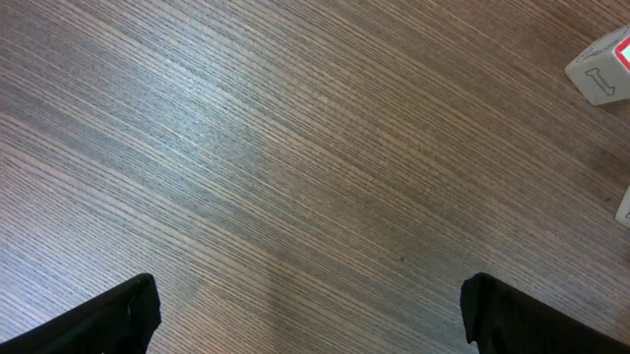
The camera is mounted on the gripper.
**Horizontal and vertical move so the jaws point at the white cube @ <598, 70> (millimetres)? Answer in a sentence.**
157 millimeters right and 49 millimeters up should do it.

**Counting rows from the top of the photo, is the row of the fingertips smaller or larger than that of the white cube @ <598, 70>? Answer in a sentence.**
The row number is larger for the fingertips.

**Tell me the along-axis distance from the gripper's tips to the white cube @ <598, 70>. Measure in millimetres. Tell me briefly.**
Approx. 113 millimeters.

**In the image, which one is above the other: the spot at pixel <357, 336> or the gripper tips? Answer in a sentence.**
In the image, the gripper tips are above the spot at pixel <357, 336>.

